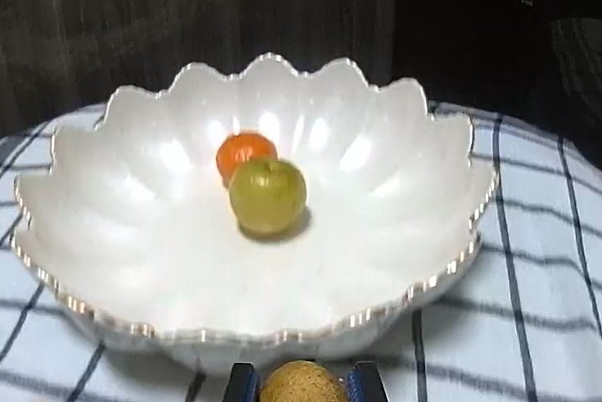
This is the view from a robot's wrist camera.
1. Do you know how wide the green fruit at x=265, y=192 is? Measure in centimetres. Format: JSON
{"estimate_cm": 4.7}
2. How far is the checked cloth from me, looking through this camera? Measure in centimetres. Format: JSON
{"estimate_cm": 23.6}
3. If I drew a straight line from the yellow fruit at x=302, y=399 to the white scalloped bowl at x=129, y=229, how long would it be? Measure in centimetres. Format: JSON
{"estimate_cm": 25.4}
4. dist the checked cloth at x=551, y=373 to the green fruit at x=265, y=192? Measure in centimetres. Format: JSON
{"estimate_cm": 19.2}
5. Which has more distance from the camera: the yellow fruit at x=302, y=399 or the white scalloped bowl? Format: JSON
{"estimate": "white scalloped bowl"}
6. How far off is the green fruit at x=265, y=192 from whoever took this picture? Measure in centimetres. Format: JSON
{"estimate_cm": 29.8}
